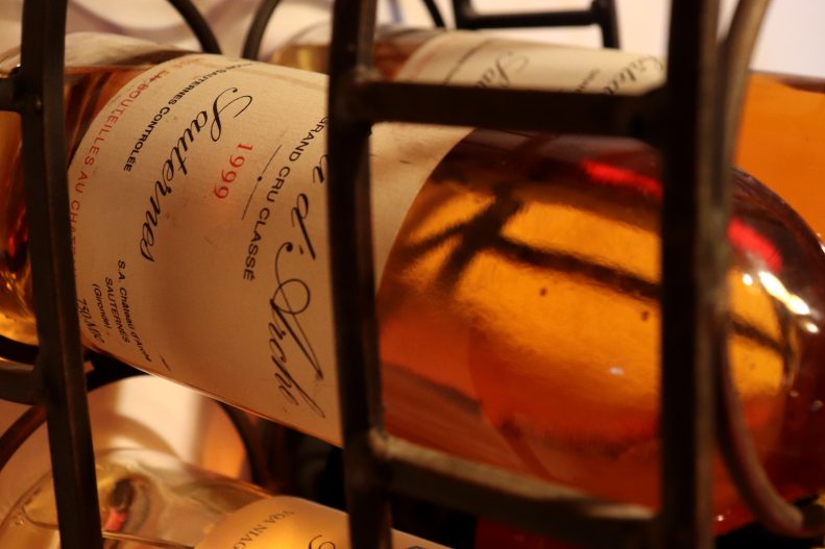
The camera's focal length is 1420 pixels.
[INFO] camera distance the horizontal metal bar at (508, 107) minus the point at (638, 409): -9.4 cm
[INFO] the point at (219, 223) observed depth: 33.1 cm
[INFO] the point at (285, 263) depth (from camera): 31.9 cm
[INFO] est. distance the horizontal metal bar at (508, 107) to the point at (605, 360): 11.0 cm
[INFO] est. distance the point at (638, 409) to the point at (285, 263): 8.8 cm
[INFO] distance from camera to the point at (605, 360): 32.9 cm
